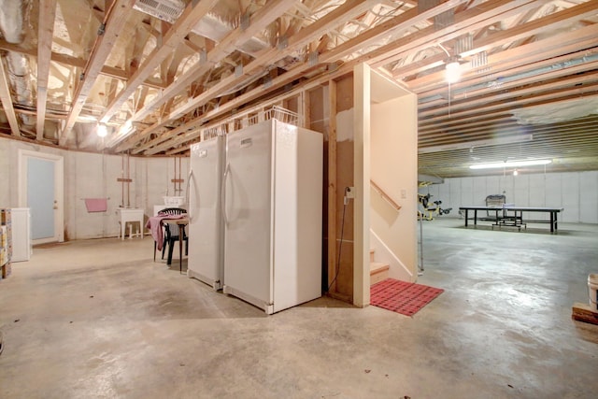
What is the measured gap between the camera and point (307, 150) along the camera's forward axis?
3.01m

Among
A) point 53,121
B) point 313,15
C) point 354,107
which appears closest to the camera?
point 313,15

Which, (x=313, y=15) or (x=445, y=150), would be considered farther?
(x=445, y=150)

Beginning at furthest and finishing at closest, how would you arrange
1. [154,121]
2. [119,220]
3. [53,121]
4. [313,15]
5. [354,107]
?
[119,220] > [53,121] > [154,121] > [354,107] > [313,15]

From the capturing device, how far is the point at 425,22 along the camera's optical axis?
101 inches

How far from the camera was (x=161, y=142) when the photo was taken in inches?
270

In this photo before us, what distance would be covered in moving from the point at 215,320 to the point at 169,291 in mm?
1129

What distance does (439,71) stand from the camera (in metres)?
3.31

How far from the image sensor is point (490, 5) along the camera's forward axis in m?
1.92

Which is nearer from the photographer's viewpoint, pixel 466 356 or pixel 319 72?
pixel 466 356

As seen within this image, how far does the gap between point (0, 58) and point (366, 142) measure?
4.08m

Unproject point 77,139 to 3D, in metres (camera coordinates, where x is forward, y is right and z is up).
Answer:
(7.16, -5.85, 1.58)

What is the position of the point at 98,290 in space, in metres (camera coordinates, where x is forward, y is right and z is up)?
(3.33, -2.46, -1.11)

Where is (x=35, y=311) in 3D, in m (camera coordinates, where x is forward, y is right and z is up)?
(2.69, -2.61, -1.11)

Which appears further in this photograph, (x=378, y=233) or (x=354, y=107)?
(x=378, y=233)

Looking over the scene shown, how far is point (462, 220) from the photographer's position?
12859 mm

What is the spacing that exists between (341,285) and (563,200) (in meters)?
13.8

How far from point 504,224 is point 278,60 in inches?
427

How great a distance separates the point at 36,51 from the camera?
2850 millimetres

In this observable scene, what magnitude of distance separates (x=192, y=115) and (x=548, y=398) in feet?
18.9

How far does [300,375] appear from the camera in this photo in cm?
174

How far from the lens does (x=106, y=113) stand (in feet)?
14.9

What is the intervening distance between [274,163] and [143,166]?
7.45 m
